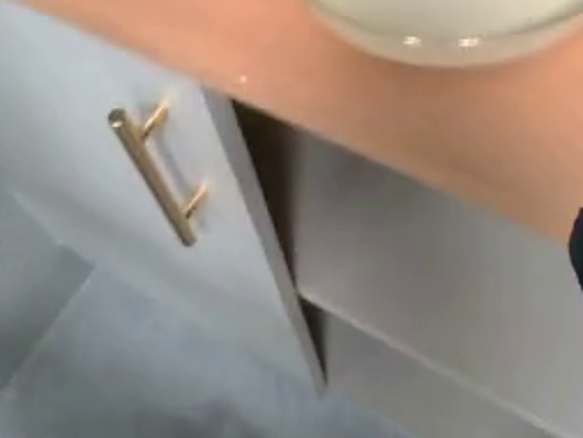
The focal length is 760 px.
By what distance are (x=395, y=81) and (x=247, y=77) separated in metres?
0.056

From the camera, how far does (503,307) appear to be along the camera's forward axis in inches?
24.49

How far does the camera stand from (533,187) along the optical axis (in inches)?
10.14

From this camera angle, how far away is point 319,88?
0.285 m

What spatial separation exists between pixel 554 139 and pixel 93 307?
93.8cm

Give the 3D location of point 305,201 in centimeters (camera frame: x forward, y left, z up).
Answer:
(69.0, -1.0, 1.5)

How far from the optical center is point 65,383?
1.060 metres

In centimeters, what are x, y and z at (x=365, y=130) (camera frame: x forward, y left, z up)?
(27.4, -2.6, 3.2)

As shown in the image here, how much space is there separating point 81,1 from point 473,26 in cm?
16.2

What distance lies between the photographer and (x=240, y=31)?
0.992ft

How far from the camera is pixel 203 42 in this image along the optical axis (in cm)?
30.1

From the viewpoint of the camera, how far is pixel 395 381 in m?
0.872

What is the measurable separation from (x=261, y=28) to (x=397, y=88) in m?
0.062

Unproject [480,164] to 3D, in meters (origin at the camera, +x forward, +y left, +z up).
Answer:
(0.263, -0.064, 0.018)

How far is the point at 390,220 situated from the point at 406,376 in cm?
27.6

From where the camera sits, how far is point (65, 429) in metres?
1.028

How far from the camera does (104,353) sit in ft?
3.513
